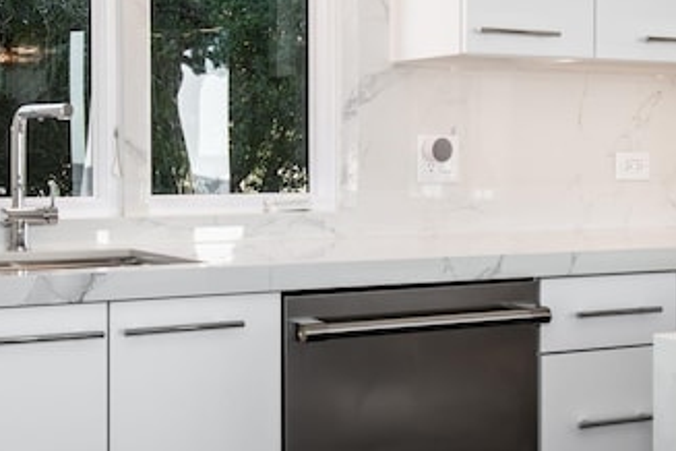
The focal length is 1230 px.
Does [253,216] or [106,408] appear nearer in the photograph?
[106,408]

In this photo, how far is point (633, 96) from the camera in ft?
11.7

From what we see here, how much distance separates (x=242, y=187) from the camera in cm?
314

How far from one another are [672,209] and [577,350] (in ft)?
3.66

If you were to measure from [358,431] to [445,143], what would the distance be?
3.55 ft

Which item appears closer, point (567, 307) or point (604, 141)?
point (567, 307)

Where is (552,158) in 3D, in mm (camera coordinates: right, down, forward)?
(597, -187, 3433)

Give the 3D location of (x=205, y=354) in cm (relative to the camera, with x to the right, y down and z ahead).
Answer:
(-24, 23, 225)

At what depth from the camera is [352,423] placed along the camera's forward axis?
94.2 inches

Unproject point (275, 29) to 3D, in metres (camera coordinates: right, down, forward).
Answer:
(-0.16, -0.51, 3.18)

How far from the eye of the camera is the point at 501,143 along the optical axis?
3.35 metres

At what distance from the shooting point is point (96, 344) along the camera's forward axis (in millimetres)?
2136

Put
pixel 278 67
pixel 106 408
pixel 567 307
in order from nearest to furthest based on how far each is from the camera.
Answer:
pixel 106 408
pixel 567 307
pixel 278 67

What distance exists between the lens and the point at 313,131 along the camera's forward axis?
10.5 ft

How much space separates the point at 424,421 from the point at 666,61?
50.8 inches

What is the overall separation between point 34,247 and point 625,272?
1.32m

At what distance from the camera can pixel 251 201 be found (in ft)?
10.3

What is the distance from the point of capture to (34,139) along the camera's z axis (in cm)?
288

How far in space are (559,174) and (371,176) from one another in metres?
0.59

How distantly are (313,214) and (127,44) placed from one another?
2.05ft

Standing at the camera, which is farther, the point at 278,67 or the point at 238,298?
the point at 278,67

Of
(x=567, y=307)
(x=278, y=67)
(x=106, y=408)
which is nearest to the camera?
(x=106, y=408)

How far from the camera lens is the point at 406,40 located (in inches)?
124
